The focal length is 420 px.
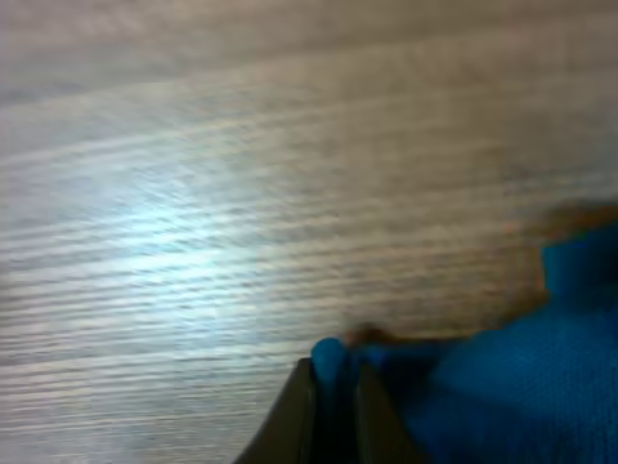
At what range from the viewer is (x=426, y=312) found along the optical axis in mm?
105

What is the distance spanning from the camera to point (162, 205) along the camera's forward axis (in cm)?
11.7

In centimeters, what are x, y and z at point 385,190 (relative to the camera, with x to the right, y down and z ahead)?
(2.0, -1.1, 10.6)

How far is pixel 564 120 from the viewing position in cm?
9.7

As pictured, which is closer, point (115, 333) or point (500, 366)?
point (500, 366)

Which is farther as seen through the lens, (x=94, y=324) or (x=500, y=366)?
(x=94, y=324)

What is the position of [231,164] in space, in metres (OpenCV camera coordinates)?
(-0.020, -0.018, 0.113)

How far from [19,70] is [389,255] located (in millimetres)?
117

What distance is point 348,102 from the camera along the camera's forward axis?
0.11 metres

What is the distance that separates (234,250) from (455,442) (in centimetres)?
7.3

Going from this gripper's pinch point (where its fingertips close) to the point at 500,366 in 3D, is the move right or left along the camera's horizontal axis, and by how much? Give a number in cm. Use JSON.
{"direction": "right", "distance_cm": 3.8}

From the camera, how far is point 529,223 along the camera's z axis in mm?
99

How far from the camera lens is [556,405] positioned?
0.284 ft

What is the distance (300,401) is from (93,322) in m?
0.08

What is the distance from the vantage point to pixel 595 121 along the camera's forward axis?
0.313 feet

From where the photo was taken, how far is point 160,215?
118 mm

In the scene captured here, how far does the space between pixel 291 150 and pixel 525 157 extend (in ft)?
0.19

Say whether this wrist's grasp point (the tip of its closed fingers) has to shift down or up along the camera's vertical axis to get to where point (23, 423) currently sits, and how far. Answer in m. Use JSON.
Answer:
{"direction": "down", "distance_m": 0.022}

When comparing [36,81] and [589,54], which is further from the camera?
[36,81]

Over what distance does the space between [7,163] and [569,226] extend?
154mm

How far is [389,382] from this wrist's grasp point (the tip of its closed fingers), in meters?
0.02

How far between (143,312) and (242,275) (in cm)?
3.1

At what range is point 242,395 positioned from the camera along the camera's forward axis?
0.11 metres

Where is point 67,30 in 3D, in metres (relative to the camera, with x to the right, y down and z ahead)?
(-0.067, -0.056, 0.121)

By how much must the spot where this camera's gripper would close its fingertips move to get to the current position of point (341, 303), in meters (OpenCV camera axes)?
(0.003, -0.015, 0.013)
